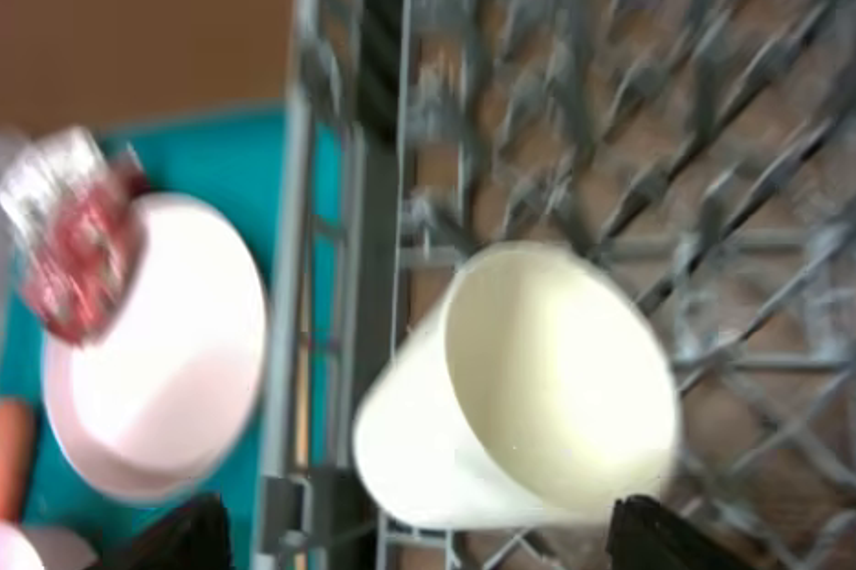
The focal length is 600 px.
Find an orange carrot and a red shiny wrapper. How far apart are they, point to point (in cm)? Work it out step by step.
Orange carrot: pixel (6, 455), depth ≈ 40.4 cm
Red shiny wrapper: pixel (68, 239), depth ≈ 36.9 cm
Offset across the image ≈ 15.8 cm
Depth offset = 40.4 - 36.9 = 3.5 cm
Straight-line distance = √(offset across the image² + depth offset²) = √(15.8² + 3.5²) = 16.2 cm
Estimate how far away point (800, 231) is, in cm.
24.6
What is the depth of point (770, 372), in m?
0.249
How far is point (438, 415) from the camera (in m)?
0.140
